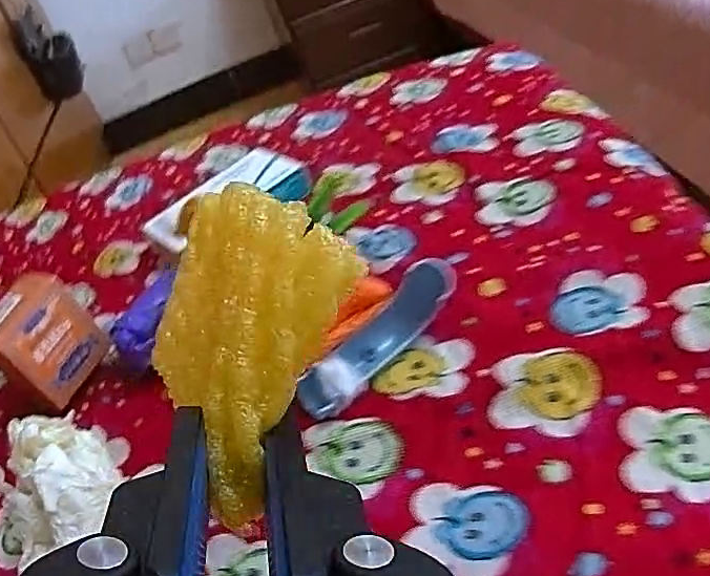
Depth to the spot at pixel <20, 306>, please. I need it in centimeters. Maybe 26.8 centimeters.
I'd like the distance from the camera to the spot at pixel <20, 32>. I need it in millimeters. Maybe 1341 millimeters.
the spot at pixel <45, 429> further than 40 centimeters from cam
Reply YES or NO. NO.
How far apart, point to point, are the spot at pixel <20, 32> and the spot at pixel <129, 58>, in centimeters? Approximately 52.7 centimeters.
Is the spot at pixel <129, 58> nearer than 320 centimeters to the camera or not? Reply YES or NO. YES.
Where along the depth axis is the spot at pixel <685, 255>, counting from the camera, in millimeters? The camera is 239 millimeters from the spot at pixel <685, 255>.
